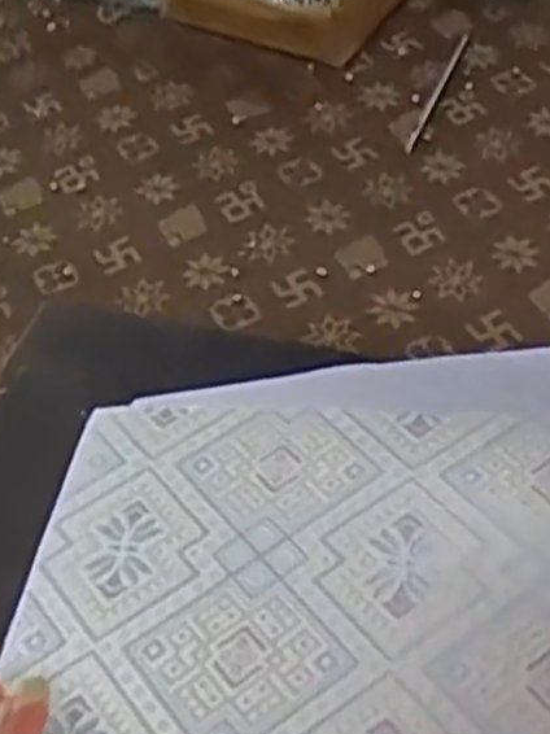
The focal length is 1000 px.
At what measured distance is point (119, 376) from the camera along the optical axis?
17.08 inches

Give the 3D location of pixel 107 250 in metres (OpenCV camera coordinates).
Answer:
(-0.081, -0.056, 0.489)

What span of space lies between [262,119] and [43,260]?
0.135 meters

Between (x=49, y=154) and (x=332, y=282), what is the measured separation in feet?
0.600

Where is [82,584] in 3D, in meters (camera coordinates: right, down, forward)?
(-0.068, 0.077, 0.373)

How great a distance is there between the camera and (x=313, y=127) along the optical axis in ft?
1.701

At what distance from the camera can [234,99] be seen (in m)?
0.541

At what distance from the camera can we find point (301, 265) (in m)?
0.464

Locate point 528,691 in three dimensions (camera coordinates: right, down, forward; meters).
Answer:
(0.081, 0.104, 0.323)

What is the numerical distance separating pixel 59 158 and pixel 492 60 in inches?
9.39

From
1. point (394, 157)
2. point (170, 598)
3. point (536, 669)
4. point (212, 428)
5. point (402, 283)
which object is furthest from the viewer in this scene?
point (394, 157)

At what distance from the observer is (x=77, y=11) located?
609 millimetres

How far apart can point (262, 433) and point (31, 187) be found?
0.697ft

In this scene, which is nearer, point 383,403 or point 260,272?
point 383,403

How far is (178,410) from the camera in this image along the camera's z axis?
411mm

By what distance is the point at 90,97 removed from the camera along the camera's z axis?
0.558 metres

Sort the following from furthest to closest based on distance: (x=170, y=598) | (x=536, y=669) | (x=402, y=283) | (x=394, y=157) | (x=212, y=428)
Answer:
(x=394, y=157), (x=402, y=283), (x=212, y=428), (x=170, y=598), (x=536, y=669)

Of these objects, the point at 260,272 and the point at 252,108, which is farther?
the point at 252,108

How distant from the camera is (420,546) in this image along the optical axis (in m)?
0.357

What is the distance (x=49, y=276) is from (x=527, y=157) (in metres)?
0.239

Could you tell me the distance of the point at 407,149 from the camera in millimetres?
497

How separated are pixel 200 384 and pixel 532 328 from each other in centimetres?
14.3

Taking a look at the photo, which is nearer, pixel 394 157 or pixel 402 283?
pixel 402 283
